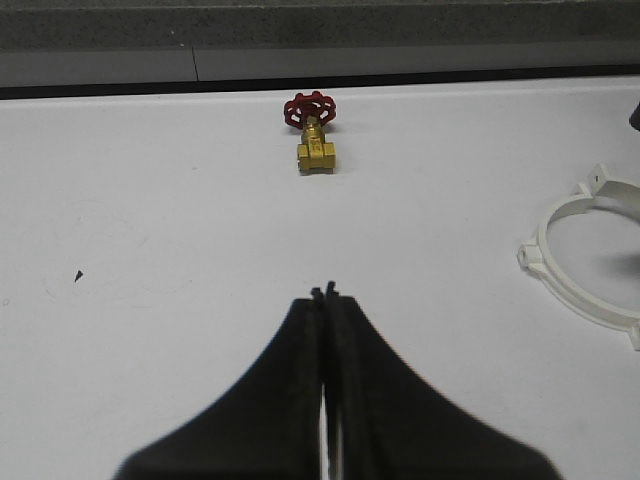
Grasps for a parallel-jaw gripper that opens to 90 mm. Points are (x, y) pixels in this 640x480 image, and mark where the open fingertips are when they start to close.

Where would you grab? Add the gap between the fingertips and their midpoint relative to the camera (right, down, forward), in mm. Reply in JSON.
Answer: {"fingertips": [[278, 145], [342, 127]], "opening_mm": 67, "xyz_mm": [-10, -79, 474]}

